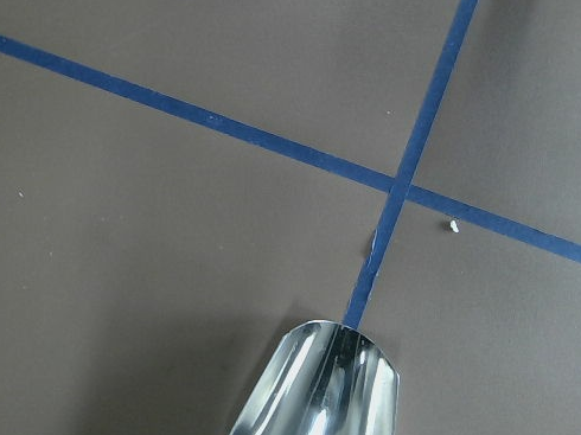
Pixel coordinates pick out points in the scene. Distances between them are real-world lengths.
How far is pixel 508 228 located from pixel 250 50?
18.9 centimetres

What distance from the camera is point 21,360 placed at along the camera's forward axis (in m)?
0.328

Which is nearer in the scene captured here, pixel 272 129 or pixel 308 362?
pixel 308 362

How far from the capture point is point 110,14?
13.17 inches

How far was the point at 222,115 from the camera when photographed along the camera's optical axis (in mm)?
332

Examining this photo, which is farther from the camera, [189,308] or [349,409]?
[189,308]

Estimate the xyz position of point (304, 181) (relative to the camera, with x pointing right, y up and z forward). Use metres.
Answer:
(0.008, 0.021, 0.330)

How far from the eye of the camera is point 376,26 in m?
0.332

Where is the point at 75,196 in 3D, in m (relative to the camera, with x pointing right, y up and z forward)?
(-0.130, 0.013, 0.331)

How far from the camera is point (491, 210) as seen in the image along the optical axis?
0.329 metres

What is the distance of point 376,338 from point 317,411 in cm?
5.6

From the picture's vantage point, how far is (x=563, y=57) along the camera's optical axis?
33.1cm

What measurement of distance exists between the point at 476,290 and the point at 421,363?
54 millimetres

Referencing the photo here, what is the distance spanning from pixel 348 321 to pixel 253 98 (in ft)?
0.479

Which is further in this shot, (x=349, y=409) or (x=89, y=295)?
(x=89, y=295)

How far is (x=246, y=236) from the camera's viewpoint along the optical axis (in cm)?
33.0

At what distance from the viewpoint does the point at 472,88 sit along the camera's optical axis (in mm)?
331

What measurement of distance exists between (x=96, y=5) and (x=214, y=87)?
88 mm

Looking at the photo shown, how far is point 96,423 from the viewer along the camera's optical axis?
0.327m

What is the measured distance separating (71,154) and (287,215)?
13.6 centimetres

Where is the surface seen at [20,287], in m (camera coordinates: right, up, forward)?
(-0.162, -0.042, 0.330)
